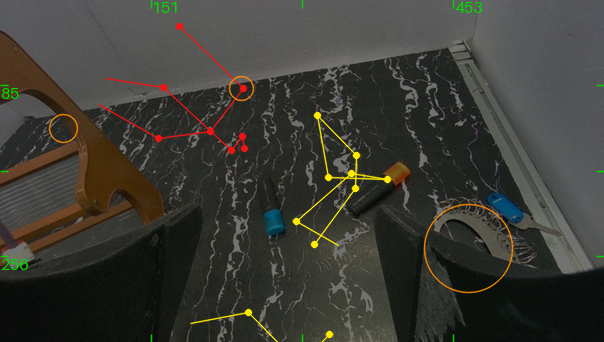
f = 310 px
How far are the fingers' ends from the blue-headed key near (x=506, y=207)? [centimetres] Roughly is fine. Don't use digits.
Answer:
thirty-six centimetres
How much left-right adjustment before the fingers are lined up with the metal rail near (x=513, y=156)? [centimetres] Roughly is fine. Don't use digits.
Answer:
right thirty-two centimetres
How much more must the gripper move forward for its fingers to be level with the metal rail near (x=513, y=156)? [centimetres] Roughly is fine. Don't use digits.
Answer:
twenty-two centimetres
